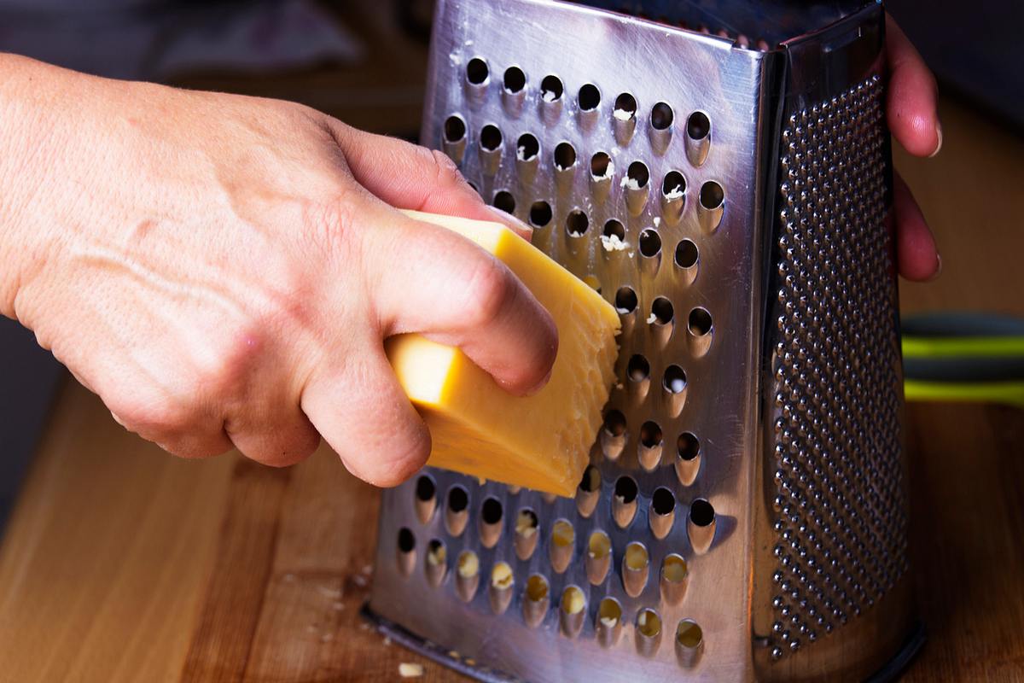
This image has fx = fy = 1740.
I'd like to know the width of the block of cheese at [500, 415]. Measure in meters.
The block of cheese at [500, 415]: about 0.060 meters.
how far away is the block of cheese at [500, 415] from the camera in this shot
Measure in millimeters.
Estimated at 462 millimeters.
